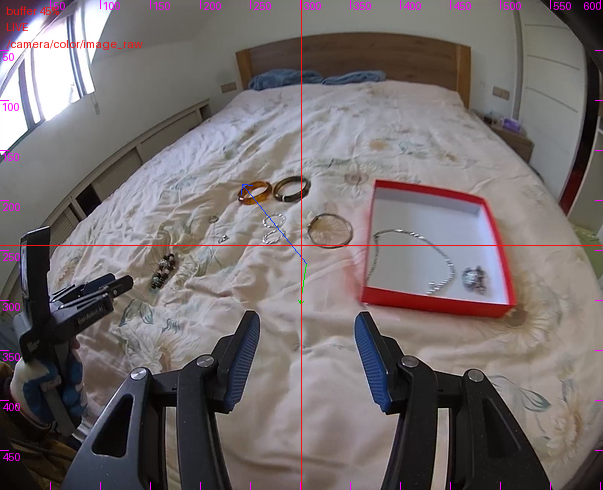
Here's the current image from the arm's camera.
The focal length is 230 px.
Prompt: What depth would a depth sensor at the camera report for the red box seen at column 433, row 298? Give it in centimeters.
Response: About 22.6 centimeters.

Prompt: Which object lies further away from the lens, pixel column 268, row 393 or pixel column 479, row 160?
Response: The more distant is pixel column 479, row 160.

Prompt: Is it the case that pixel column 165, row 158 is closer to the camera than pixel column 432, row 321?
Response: no

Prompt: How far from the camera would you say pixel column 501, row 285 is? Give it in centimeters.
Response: Depth: 23.5 centimeters.

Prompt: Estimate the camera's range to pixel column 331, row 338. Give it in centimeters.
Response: 24.6 centimeters from the camera.

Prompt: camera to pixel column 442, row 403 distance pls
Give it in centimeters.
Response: Maybe 6.1 centimeters.

